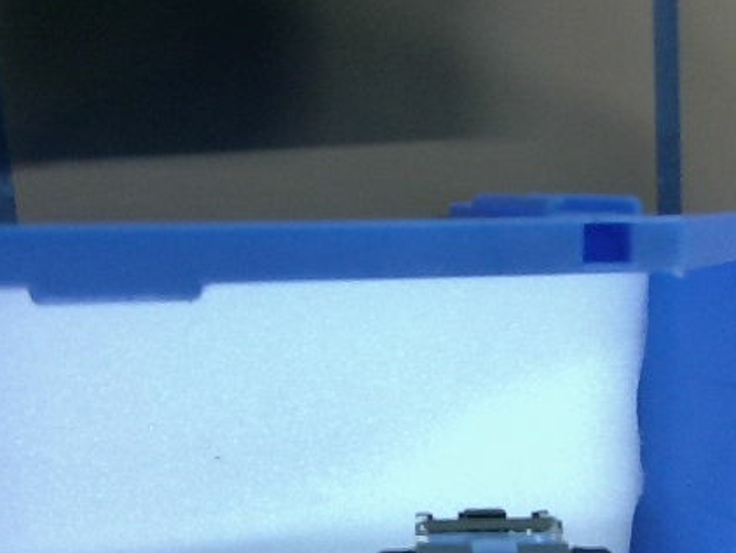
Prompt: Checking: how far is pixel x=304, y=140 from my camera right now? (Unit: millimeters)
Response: 287mm

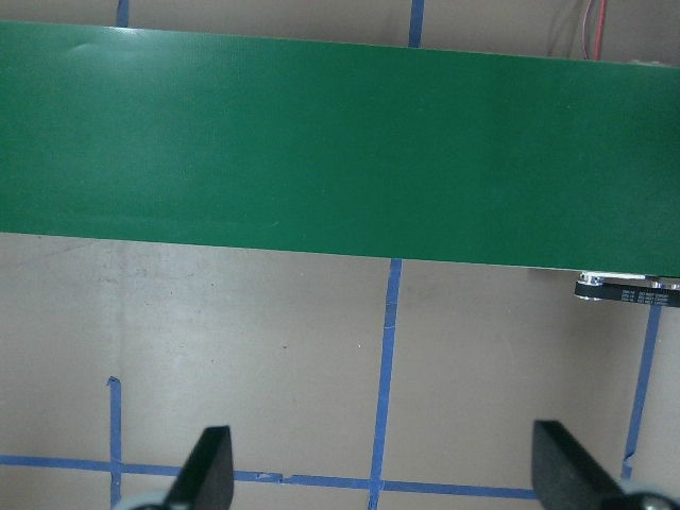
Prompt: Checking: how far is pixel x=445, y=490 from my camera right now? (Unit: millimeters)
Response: 464mm

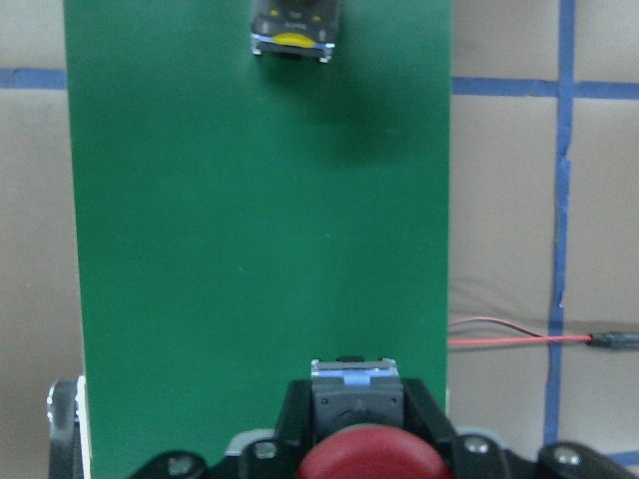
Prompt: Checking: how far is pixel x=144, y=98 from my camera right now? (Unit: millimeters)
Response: 171mm

